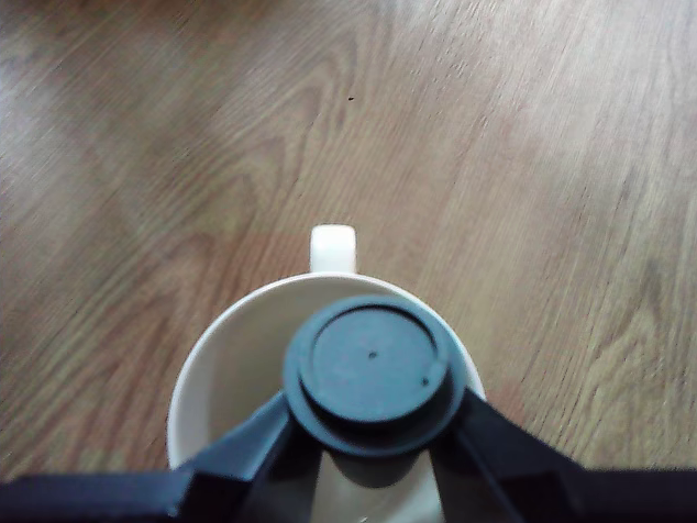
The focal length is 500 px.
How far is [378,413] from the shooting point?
79 millimetres

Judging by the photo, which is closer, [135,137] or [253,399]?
[253,399]

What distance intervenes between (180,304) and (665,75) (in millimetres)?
301

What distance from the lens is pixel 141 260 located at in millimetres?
229

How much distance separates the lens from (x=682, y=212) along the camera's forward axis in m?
0.26

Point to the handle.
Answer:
(334, 248)

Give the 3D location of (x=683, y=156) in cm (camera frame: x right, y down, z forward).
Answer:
(18.1, -5.7, 27.1)

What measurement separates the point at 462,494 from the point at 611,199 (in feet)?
0.70

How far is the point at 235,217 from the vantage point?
24.2cm

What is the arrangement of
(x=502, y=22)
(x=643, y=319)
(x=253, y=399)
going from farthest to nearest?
(x=502, y=22), (x=643, y=319), (x=253, y=399)

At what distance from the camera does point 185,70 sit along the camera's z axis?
0.28m

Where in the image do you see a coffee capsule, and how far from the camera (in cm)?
(374, 371), 8.4 cm

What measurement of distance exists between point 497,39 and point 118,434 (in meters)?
0.29

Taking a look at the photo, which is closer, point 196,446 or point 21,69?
point 196,446

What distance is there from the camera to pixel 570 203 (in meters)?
0.26

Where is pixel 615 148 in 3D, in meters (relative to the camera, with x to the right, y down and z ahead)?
(0.143, -0.061, 0.271)

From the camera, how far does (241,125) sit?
0.866 feet

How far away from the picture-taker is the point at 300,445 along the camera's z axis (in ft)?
0.34

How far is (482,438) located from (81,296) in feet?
0.64
